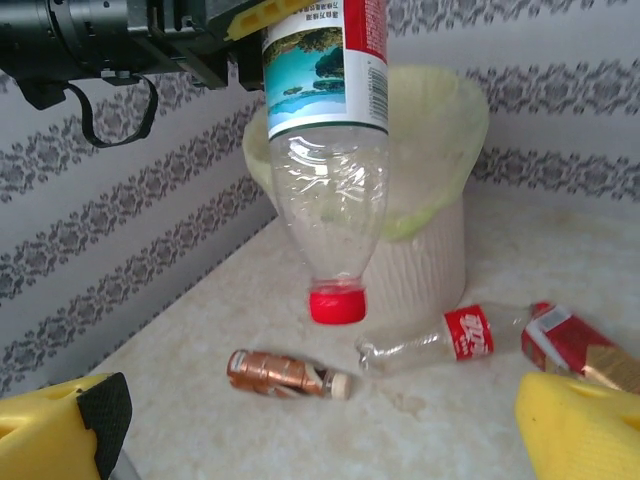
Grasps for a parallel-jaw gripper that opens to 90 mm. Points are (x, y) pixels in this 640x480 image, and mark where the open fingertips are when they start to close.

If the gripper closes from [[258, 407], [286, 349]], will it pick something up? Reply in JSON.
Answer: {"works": true}

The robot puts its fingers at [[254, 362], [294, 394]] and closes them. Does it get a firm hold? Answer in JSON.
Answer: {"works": false, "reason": "finger_hits_object"}

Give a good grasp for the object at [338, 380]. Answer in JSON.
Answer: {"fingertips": [[282, 402], [297, 358]]}

